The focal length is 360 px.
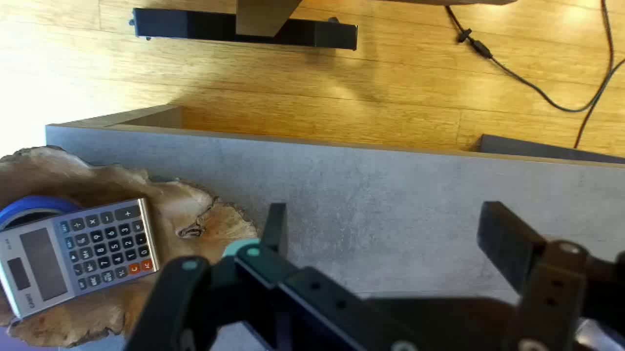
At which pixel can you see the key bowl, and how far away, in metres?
(173, 209), 0.422 metres

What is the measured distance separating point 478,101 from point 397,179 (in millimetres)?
968

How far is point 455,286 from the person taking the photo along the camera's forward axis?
22.83 inches

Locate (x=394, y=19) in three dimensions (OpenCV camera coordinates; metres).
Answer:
(0.260, -0.521, 1.180)

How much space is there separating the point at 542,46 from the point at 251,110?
1076 millimetres

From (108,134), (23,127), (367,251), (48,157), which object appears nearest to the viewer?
(48,157)

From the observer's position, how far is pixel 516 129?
1.362 meters

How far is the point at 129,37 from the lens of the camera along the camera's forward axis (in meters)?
1.040

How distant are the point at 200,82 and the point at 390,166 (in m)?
0.809

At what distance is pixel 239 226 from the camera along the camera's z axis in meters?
0.426

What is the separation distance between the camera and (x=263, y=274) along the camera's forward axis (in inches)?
4.15

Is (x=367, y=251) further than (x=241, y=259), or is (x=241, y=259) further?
(x=367, y=251)

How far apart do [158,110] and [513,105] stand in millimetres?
1216

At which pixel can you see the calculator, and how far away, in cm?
(78, 257), 39.1 cm

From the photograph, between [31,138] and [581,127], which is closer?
[31,138]

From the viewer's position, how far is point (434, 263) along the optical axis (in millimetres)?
560

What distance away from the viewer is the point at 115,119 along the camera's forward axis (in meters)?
0.517

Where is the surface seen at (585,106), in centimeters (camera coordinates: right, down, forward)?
(104.7, -27.9, 139.1)

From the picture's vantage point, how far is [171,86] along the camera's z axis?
1.094m
